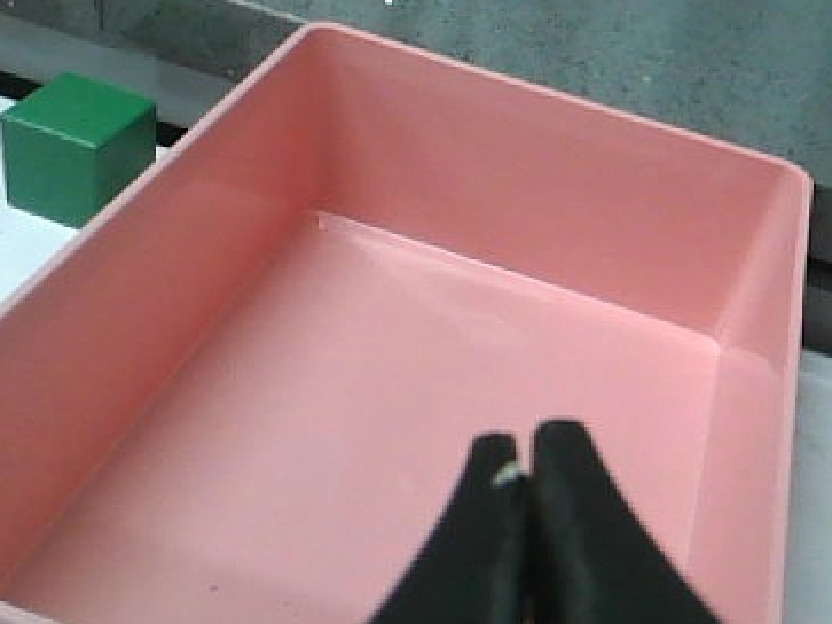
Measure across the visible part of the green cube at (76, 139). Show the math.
True size: about 6.6 cm
Edges: (51, 217), (95, 82)
Size in pixels = sqrt((95 - 51)^2 + (217 - 82)^2) = 142 px
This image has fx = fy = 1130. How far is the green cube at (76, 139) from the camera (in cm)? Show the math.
Distance = focal length * true size / size in pixels = 1130 * 6.6 / 142 = 52.5 cm
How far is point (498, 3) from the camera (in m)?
0.59
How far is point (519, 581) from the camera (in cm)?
8.4
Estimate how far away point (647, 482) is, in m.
0.46
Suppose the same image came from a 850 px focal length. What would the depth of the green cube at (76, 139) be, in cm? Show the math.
Distance = focal length * true size / size in pixels = 850 * 6.6 / 142 = 39.5 cm
